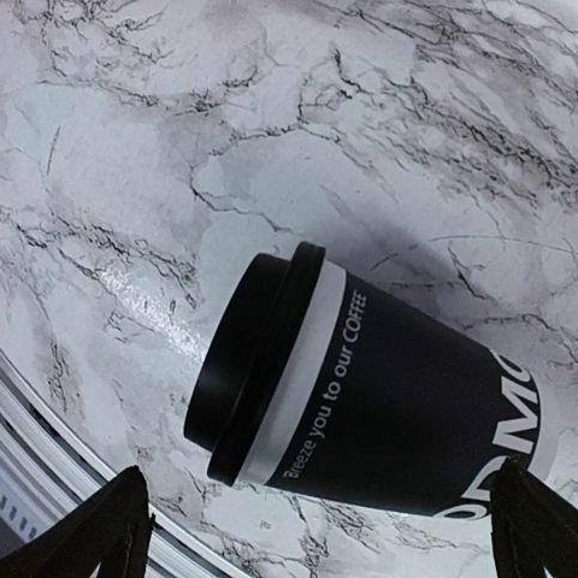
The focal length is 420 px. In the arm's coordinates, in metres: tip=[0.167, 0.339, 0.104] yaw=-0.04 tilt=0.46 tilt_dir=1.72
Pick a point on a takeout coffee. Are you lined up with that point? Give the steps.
Takeout coffee: pixel (387, 387)
Where the gripper would land: (324, 474)
Error right in the image: about 0.017 m
Error up in the image: about 0.025 m
Image right, in the arm's axes = (cos(yaw), sin(yaw)) = (cos(-0.04), sin(-0.04)) = (0.999, -0.040)
Image up, in the arm's axes = (-sin(yaw), cos(yaw)) = (0.040, 0.999)
Move = error right * image right + error up * image up = 0.017 * (0.999, -0.040) + 0.025 * (0.040, 0.999) = (0.018, 0.024) m
New position = tip + move = (0.167, 0.339) + (0.018, 0.024) = (0.185, 0.363) m
Distance to move = sqrt(0.018^2 + 0.024^2) = 0.030 m
Lined up (within 0.02 m)? 0.030 >= 0.02, so no
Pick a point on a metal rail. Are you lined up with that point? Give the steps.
Metal rail: pixel (12, 482)
Where the gripper would land: (324, 474)
Error right in the image: about -0.220 m
Error up in the image: about -0.080 m
Image right, in the arm's axes = (cos(yaw), sin(yaw)) = (cos(-0.04), sin(-0.04)) = (0.999, -0.040)
Image up, in the arm's axes = (-sin(yaw), cos(yaw)) = (0.040, 0.999)
Move = error right * image right + error up * image up = -0.220 * (0.999, -0.040) + (-0.080) * (0.040, 0.999) = (-0.223, -0.071) m
New position = tip + move = (0.167, 0.339) + (-0.223, -0.071) = (-0.056, 0.268) m
Distance to move = sqrt((-0.223)^2 + (-0.071)^2) = 0.234 m
Lined up (within 0.02 m)? 0.234 >= 0.02, so no
